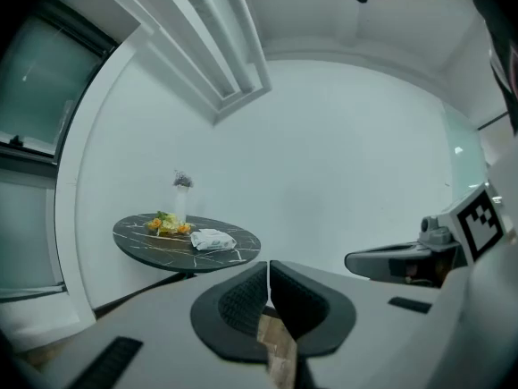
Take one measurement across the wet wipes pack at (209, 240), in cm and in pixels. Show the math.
Actual span ~ 19.7 cm
Opposite edges: (190, 240), (235, 240)
Apparent span = 235 - 190 = 45 px
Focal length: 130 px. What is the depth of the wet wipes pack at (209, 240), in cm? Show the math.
Depth = focal length * actual span / apparent span = 130 * 19.7 / 45 = 56.9 cm
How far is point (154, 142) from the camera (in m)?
0.700
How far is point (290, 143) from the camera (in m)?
1.006
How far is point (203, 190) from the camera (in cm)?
118.9
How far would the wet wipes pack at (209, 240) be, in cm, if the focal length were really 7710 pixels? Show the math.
Depth = focal length * actual span / apparent span = 7710 * 19.7 / 45 = 3375.3 cm
